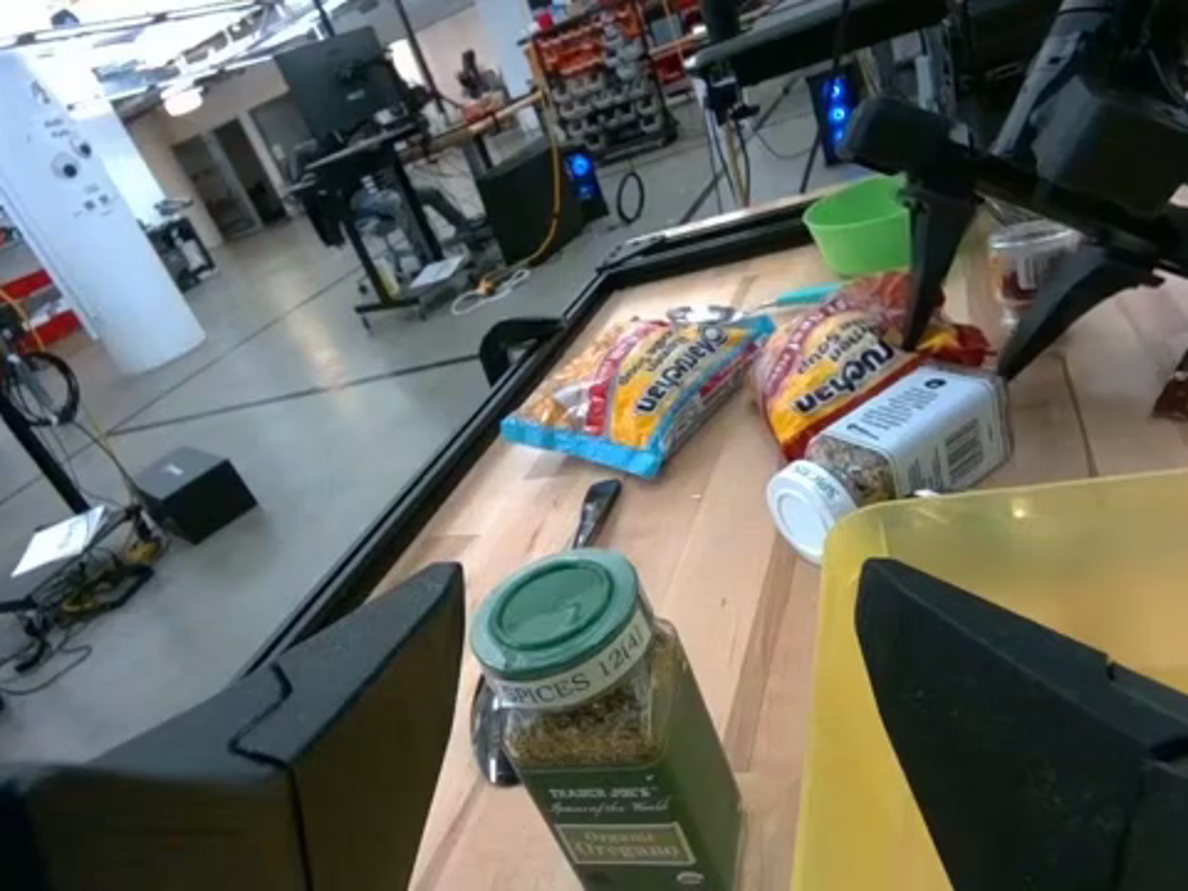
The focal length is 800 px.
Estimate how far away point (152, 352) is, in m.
5.160
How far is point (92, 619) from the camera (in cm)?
278.9
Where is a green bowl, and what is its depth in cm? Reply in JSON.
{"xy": [874, 236], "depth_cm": 56.5}
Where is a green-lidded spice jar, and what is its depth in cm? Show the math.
Location: (612, 738)
Edges: (518, 772), (701, 697)
Span in pixels = √((701 - 518)² + (772 - 697)²) = 198 px
True span ≈ 5.3 cm
Depth = focal length · true span / span in pixels = 800 · 5.3 / 198 = 21.4 cm
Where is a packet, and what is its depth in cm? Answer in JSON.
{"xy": [617, 407], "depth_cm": 46.5}
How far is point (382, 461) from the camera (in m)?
3.085
